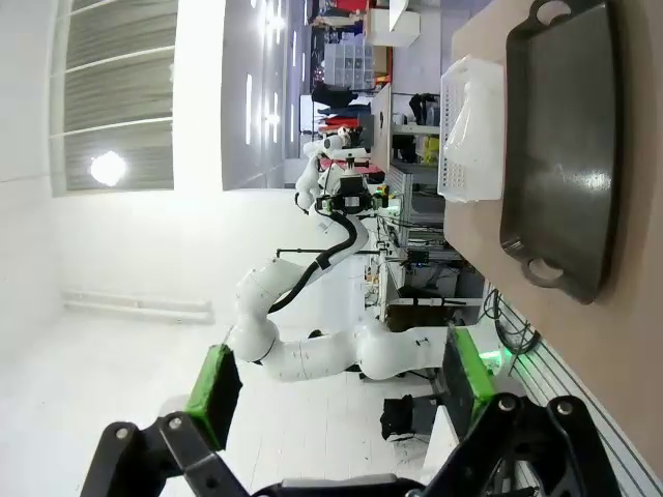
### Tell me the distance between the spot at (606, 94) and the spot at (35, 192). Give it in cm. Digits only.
521

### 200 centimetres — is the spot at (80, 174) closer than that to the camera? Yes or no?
No

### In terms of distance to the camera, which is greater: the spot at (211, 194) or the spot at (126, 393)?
spot at (211, 194)

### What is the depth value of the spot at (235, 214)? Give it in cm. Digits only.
422

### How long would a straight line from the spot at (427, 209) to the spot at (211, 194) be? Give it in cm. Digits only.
250

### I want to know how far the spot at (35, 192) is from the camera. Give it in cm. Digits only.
360

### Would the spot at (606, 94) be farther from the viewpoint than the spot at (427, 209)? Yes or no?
No

